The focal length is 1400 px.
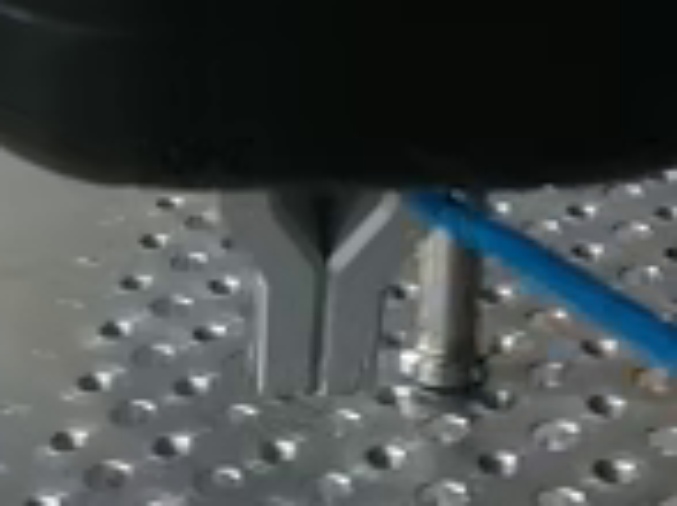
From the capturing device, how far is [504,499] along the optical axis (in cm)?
24.5

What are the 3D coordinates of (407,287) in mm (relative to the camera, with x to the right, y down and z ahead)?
(15, 8, 305)

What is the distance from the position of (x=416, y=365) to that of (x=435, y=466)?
2.8 cm

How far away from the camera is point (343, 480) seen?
0.250m

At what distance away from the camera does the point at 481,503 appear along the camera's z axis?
0.799ft

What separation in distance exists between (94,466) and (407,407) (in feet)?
0.200

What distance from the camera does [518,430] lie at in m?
0.262

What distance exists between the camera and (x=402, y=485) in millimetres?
248

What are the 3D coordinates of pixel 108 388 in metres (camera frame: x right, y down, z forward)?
(-0.046, 0.027, 0.275)

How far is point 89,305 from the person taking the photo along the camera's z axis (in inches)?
11.95

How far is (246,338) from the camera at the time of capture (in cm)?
29.0

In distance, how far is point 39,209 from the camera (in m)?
0.344

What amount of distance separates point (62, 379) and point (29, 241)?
61mm

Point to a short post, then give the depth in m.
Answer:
(449, 305), 0.267 m
